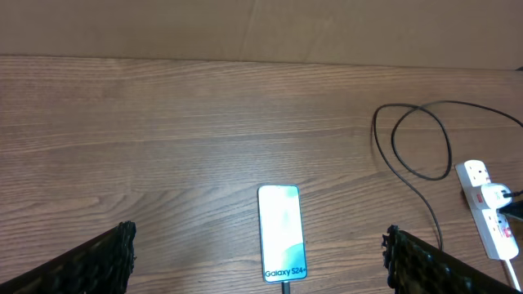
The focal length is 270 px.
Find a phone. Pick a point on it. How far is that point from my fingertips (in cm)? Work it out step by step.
Where the fingertips would meet: pixel (259, 241), depth ≈ 9.5 cm
Phone: pixel (283, 260), depth ≈ 44.4 cm
Ahead = object depth − fingertip depth = 44.4 − 9.5 = 34.9 cm
Right of the fingertips ≈ 3.7 cm
Down from the fingertips ≈ 15.7 cm
Distance = √(ahead² + right² + down²) = √(34.9² + 3.7² + 15.7²) = 38.4 cm
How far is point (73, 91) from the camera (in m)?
0.454
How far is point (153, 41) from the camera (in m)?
0.467
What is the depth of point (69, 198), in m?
0.405
